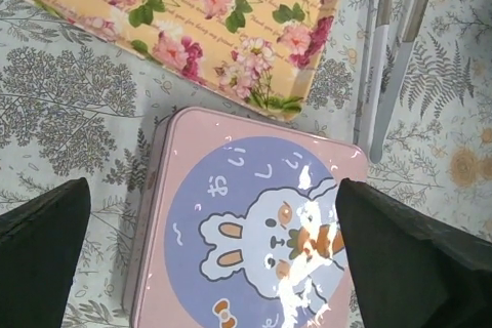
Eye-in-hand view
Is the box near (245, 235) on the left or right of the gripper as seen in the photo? right
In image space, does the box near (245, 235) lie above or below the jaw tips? below
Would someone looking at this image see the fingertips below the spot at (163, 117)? yes
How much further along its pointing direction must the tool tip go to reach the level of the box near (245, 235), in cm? 7.9 centimeters
